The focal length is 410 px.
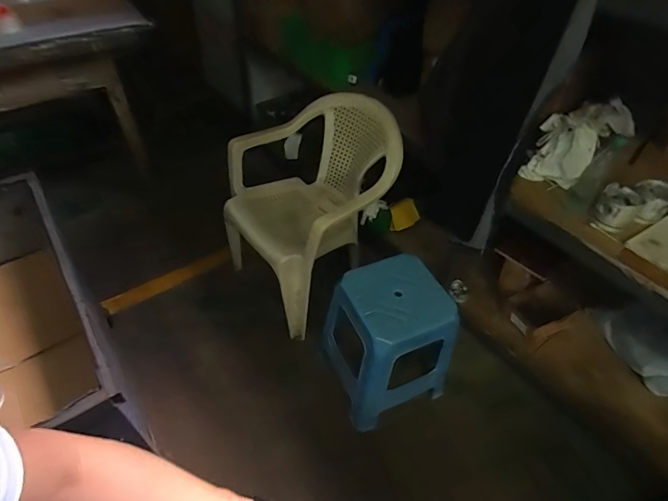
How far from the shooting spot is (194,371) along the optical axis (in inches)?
55.77

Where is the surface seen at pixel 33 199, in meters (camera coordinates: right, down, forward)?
(-0.828, -0.140, 1.120)

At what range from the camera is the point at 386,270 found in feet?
3.999

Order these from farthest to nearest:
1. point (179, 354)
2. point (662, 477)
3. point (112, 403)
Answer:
point (179, 354)
point (662, 477)
point (112, 403)

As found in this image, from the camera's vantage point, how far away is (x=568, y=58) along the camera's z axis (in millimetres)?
859

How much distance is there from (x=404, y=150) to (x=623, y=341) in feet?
2.956

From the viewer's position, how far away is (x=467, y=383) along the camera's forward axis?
139.5 centimetres

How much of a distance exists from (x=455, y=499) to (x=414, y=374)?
1.294 feet

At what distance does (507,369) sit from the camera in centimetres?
135.6

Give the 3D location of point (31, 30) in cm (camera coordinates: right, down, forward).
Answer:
(-117.4, -85.3, 157.5)

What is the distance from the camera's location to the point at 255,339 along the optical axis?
148.4cm

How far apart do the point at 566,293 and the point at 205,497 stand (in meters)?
1.334

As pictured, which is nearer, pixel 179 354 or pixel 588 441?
pixel 588 441

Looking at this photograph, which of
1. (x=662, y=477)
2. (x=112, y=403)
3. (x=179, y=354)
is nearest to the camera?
(x=112, y=403)

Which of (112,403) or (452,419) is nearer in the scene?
(112,403)

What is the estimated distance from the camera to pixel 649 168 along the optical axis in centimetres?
120.5

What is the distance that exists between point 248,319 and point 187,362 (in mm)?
259

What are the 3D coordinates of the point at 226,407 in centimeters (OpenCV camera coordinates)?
(-35.9, 52.8, 136.1)

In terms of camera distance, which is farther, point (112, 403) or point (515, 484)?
point (515, 484)

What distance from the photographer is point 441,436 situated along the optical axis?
51.62 inches

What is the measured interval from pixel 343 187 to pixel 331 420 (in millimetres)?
831

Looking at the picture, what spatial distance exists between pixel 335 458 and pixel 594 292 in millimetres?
1007

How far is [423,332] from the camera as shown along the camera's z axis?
110.2 cm
